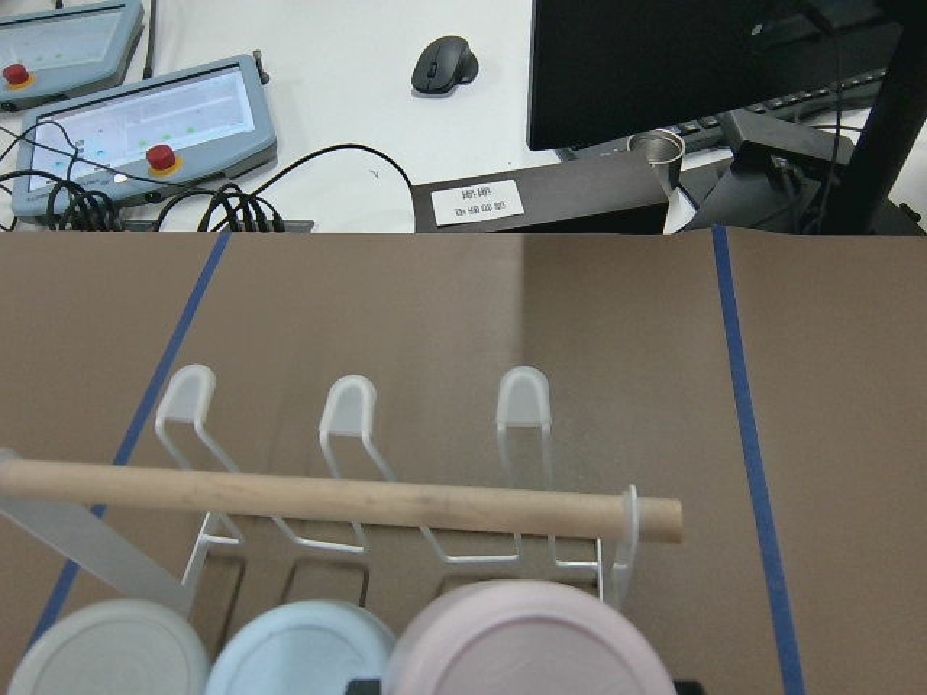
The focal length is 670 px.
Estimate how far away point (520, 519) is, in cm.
21.0
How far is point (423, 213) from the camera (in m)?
0.613
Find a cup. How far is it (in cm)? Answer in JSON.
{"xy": [661, 145], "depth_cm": 67.5}
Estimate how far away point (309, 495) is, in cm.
21.9
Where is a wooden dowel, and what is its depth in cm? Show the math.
Position in the image: (529, 513)
Edges: (311, 519), (314, 479)
Span in the image = √((314 − 311)² + (519 − 479)²) = 40 px
Physical span ≈ 1.3 cm
Depth = focal length × physical span / span in the image = 670 × 1.3 / 40 = 21.8 cm
